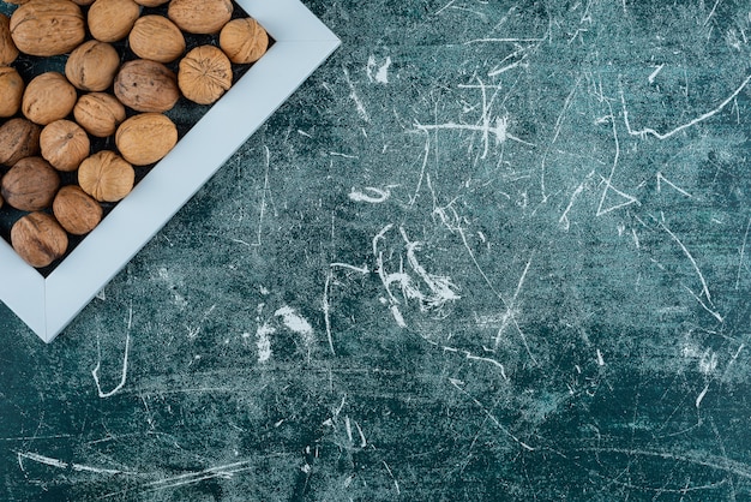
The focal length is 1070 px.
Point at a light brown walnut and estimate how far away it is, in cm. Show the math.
Position in the image: (145, 138)
Endpoints: (118, 147), (176, 127)
Apparent span = sqrt((176 - 118)**2 + (147 - 127)**2) = 61 px
Actual span ~ 4.0 cm
Distance from the camera = focal length * actual span / apparent span = 1070 * 4.0 / 61 = 70.2 cm
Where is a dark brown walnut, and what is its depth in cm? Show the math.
Position in the image: (146, 85)
Endpoints: (115, 77), (179, 95)
Apparent span = sqrt((179 - 115)**2 + (95 - 77)**2) = 66 px
Actual span ~ 4.2 cm
Distance from the camera = focal length * actual span / apparent span = 1070 * 4.2 / 66 = 68.1 cm
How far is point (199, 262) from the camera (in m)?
0.728
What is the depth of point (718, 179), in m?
0.730
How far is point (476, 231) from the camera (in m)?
0.729
